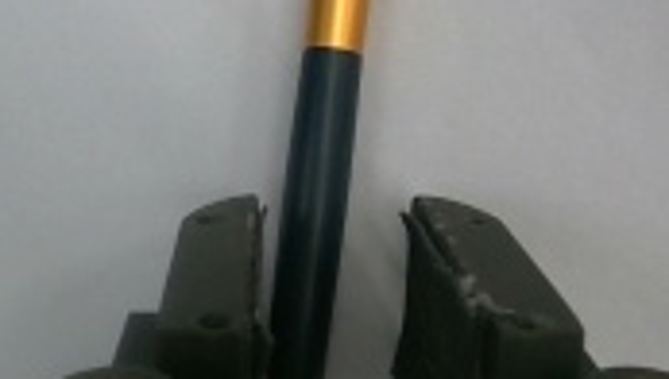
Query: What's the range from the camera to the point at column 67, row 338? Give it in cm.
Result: 10.7 centimeters
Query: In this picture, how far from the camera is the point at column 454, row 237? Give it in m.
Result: 0.089 meters
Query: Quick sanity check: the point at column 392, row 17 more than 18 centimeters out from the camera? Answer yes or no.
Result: no
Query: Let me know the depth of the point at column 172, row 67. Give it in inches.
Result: 4.3 inches
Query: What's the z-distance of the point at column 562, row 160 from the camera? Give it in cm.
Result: 10.9 centimeters
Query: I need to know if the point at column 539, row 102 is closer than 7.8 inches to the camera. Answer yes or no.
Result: yes
